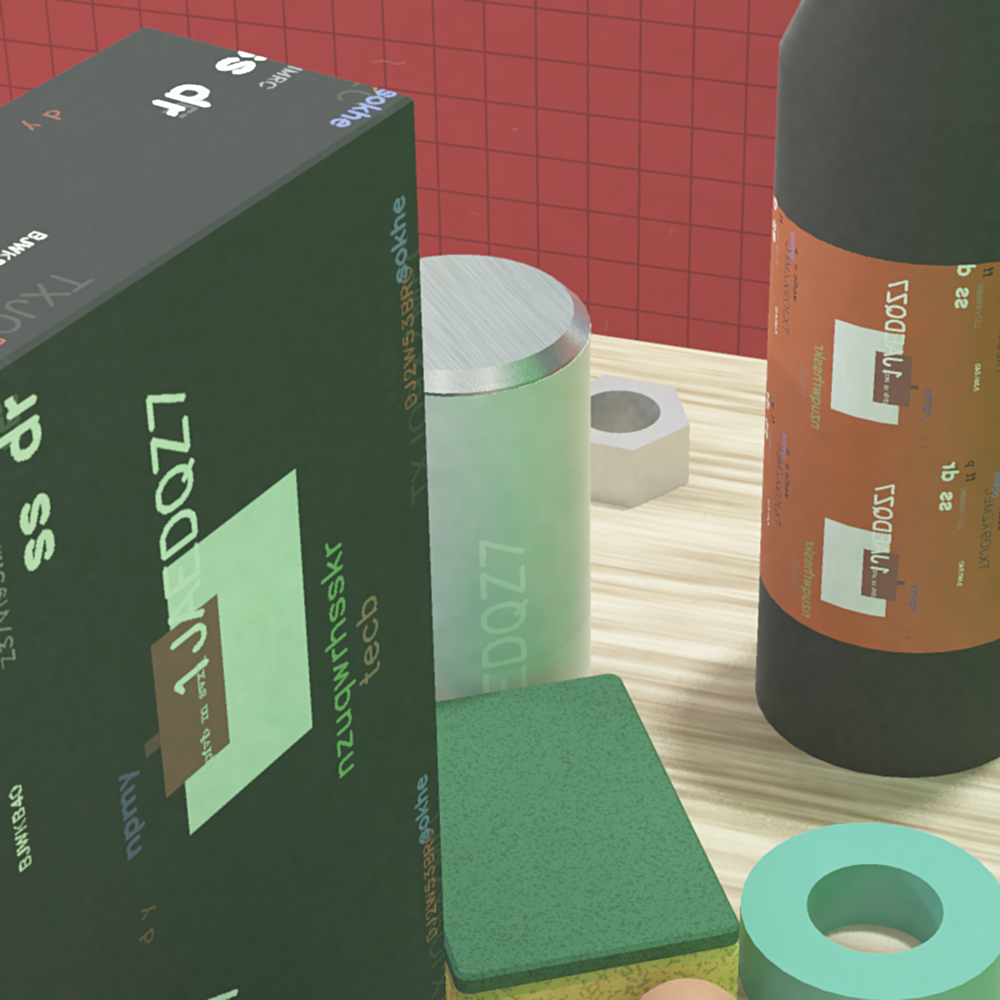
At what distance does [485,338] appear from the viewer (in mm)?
705

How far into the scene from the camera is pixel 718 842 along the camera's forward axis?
0.73m

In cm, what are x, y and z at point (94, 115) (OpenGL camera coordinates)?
(-6.2, 5.9, -44.9)

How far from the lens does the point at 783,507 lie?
0.73 meters

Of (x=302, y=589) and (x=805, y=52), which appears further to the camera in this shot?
(x=805, y=52)

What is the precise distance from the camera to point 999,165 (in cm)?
66.1

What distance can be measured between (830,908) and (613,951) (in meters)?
0.07

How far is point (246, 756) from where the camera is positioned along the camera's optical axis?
0.47 metres

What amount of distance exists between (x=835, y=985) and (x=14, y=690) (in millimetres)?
303

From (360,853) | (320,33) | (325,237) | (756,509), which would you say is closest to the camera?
(325,237)

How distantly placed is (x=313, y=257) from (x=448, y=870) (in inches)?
10.53

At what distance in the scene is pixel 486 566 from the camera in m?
0.72

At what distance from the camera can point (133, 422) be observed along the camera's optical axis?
16.32 inches

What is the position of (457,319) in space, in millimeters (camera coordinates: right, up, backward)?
(-10, 44, -713)

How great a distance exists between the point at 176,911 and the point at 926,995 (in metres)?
0.25

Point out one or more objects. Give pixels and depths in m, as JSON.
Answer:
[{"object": "sponge", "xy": [570, 852], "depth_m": 0.684}]

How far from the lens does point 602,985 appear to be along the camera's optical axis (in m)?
0.66

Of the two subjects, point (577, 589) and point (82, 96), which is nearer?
point (82, 96)
